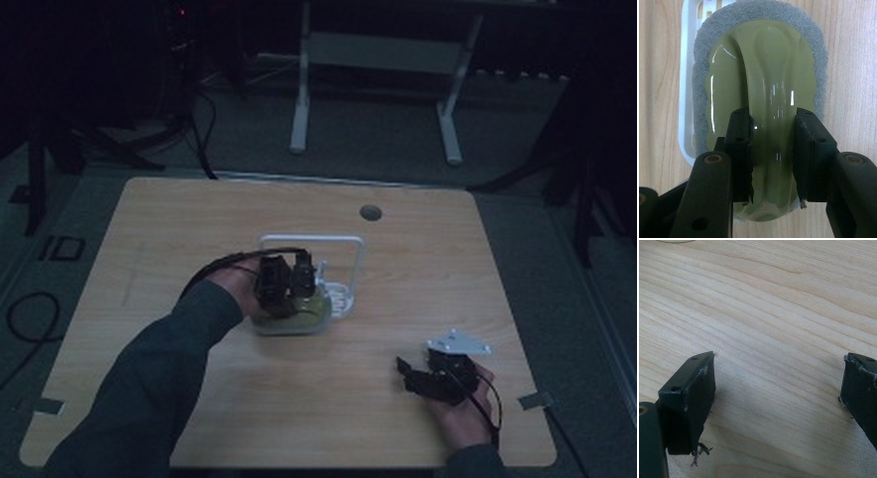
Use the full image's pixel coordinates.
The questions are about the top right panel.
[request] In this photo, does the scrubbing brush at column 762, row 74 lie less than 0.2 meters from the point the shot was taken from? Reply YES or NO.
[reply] YES.
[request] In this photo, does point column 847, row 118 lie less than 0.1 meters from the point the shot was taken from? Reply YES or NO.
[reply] NO.
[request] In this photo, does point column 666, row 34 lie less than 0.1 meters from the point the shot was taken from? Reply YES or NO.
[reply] NO.
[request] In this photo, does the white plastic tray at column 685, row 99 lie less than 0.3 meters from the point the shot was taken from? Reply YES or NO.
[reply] YES.
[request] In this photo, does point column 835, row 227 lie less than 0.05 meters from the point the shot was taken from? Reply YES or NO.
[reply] NO.
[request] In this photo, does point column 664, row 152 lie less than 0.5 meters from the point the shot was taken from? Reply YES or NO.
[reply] YES.
